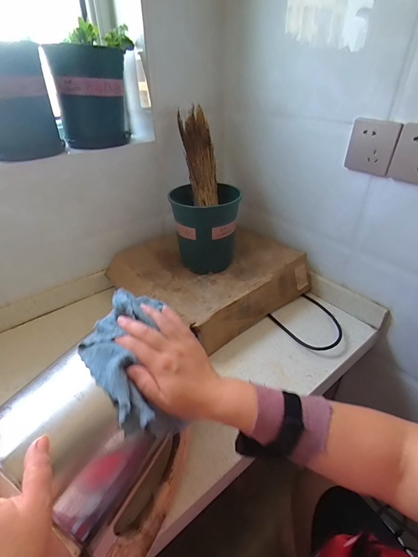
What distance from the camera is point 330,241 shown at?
0.692 metres

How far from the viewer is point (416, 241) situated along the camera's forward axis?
55.4 centimetres

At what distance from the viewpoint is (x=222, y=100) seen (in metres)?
0.775

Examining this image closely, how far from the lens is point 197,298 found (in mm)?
658

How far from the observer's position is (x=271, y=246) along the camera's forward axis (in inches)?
31.02

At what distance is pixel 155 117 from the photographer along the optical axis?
707mm

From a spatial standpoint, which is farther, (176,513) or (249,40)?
(249,40)

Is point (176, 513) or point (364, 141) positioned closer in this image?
point (176, 513)

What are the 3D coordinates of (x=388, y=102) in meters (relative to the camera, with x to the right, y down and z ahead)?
(0.315, -0.308, 0.533)

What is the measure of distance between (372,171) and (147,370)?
52.8 centimetres

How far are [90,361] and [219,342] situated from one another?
30.3 centimetres

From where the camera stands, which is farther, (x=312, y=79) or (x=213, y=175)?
(x=213, y=175)

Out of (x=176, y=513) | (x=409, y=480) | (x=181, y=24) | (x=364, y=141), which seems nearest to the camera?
(x=409, y=480)

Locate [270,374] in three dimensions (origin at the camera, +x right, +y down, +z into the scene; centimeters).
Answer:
(11.7, 18.3, 57.9)

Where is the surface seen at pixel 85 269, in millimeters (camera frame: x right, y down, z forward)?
(-306, -21, 753)

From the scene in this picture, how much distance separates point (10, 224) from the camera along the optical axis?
64.4cm

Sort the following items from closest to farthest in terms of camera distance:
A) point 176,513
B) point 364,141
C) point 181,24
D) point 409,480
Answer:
point 409,480 → point 176,513 → point 364,141 → point 181,24

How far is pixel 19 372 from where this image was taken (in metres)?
0.593

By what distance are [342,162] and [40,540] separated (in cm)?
69.8

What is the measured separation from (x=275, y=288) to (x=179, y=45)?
1.865 feet

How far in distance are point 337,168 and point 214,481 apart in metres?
0.606

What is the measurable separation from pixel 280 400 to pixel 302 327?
1.060 feet

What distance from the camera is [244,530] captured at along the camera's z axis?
1194 mm
